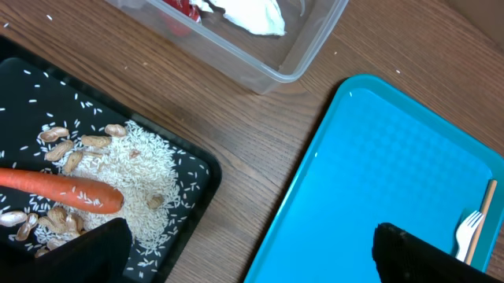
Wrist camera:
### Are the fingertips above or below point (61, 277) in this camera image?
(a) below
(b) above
b

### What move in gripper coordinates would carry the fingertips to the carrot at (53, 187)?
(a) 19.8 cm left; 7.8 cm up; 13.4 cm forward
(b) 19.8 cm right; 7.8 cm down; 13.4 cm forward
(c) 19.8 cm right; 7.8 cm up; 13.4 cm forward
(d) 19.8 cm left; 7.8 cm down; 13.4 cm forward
d

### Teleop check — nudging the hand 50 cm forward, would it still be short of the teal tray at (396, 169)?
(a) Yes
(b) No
b

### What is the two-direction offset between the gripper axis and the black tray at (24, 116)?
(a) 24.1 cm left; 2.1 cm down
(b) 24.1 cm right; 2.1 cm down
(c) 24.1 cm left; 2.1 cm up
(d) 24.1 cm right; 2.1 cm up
a

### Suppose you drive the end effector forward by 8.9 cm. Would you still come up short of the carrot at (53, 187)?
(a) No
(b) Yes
b

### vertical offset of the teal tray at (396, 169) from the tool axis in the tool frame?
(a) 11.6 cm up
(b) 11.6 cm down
b

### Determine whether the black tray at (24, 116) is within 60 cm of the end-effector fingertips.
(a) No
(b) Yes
b

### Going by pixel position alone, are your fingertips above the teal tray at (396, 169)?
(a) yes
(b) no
b

